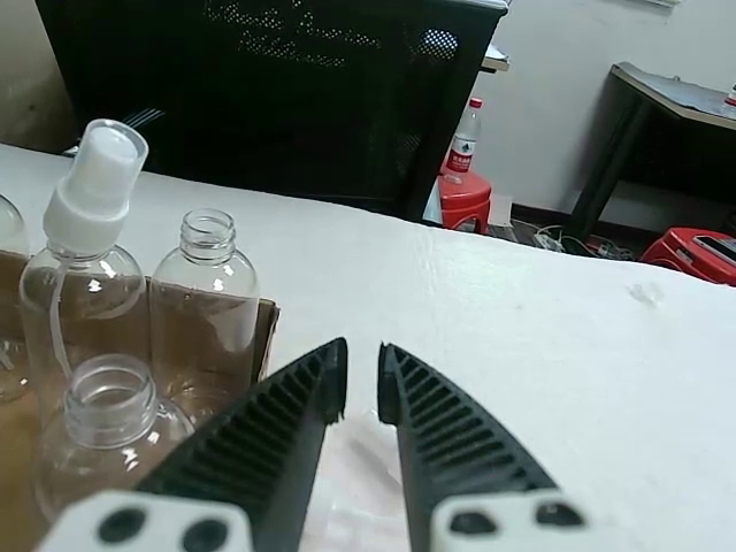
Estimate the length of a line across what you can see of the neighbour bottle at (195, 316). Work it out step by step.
Actual size ≈ 4.4 cm
Edges: (150, 318), (257, 315)
Size in pixels = sqrt((257 - 150)^2 + (318 - 315)^2) = 107 px
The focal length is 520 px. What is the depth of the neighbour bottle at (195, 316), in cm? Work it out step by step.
Depth = focal length * actual size / size in pixels = 520 * 4.4 / 107 = 21.4 cm
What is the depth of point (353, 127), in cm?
62.8
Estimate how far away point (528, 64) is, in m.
2.067
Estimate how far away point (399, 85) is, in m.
0.586
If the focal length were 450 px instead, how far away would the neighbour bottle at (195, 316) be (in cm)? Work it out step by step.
Depth = focal length * actual size / size in pixels = 450 * 4.4 / 107 = 18.5 cm
